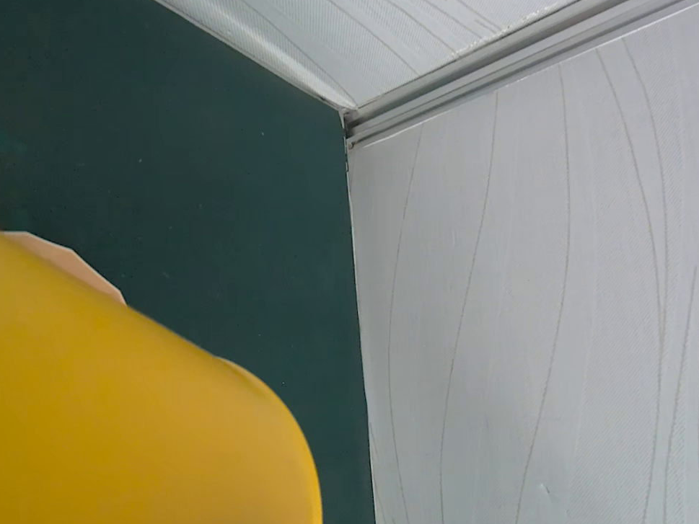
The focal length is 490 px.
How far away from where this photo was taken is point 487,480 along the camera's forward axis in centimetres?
45.6

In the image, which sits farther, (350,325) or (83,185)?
(350,325)

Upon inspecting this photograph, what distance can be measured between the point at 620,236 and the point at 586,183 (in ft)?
0.18

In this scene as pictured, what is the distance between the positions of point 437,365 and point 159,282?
0.29 m

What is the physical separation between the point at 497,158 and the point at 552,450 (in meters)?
0.27

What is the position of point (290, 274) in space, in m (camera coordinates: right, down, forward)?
(-0.051, 0.011, 0.445)

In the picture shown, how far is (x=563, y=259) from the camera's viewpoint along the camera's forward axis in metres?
0.44

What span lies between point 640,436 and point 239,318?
340 millimetres

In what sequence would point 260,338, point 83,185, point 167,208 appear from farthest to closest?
point 260,338 → point 167,208 → point 83,185

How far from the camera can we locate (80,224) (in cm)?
31.3

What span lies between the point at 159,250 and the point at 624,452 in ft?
1.30

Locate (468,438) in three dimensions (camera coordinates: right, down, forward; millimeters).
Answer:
(122, 167, 474)

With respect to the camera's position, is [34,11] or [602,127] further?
[602,127]

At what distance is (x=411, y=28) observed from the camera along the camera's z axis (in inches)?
17.85

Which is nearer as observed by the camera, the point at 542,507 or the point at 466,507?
the point at 542,507

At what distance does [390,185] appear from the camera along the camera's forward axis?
22.61 inches

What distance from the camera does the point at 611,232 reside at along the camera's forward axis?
0.41 meters

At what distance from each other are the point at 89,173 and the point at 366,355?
0.34 meters

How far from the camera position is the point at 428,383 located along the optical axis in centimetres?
51.1

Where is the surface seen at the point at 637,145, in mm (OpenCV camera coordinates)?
(251, -94, 410)

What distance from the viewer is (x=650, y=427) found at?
0.37 m

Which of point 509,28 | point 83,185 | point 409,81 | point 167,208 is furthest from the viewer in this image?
point 409,81

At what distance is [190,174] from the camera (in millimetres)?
384
